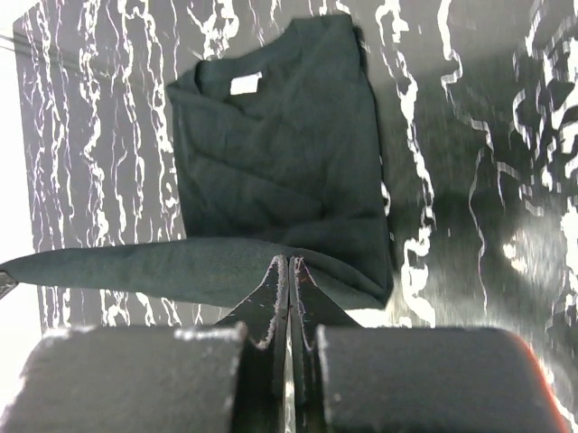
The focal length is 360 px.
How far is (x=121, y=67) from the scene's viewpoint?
51.5 centimetres

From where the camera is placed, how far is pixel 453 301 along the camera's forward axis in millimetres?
301

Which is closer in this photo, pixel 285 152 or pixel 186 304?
pixel 285 152

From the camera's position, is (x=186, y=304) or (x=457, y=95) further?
(x=186, y=304)

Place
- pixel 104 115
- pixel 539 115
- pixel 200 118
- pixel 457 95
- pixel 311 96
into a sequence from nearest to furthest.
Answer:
pixel 539 115, pixel 457 95, pixel 311 96, pixel 200 118, pixel 104 115

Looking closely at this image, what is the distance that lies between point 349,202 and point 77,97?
51.0 centimetres

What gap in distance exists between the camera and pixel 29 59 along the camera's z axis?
651 mm

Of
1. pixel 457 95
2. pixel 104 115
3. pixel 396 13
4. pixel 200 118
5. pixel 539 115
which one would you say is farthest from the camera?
pixel 104 115

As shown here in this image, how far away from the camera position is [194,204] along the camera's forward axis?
1.451 ft

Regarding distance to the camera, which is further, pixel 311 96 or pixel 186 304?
pixel 186 304

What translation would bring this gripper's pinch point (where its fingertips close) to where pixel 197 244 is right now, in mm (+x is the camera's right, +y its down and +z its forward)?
(-70, -1, 116)

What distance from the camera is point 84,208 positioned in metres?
0.579

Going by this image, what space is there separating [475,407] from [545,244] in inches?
11.62

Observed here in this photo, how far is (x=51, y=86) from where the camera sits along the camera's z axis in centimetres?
61.5

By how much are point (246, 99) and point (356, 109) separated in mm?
135

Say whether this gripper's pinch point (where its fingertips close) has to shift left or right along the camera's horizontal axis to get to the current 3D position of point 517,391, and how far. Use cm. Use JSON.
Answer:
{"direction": "right", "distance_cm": 2.1}

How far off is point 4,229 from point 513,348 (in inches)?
33.66

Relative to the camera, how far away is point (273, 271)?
128 millimetres

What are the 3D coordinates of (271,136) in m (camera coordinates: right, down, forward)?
(-0.023, -0.091, 0.385)

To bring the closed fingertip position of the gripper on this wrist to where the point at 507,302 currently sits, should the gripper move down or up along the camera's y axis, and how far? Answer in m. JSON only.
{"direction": "down", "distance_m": 0.047}

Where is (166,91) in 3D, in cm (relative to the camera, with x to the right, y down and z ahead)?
(-16.8, -17.2, 46.9)

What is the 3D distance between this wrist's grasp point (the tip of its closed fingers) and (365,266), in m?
0.191

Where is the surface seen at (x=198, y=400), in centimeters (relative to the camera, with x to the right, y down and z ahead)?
(-0.8, 1.6, 3.0)

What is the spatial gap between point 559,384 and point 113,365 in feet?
1.111

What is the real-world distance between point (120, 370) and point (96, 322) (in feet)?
2.107

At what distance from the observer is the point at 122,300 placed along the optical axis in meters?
0.538

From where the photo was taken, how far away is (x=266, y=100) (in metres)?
0.387
